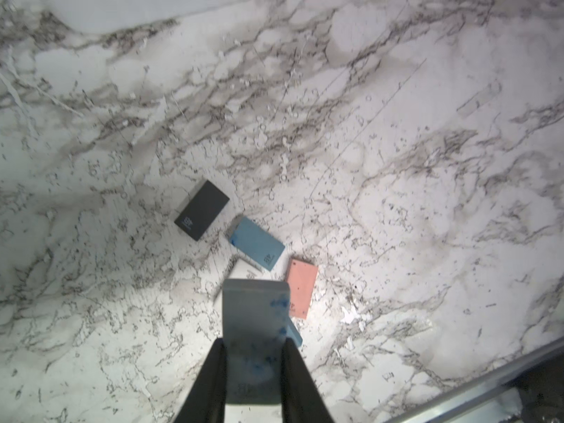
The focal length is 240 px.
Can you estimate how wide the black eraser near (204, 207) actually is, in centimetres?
2.5 centimetres

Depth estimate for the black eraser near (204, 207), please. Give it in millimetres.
198 millimetres

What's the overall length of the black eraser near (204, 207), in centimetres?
4.4 centimetres

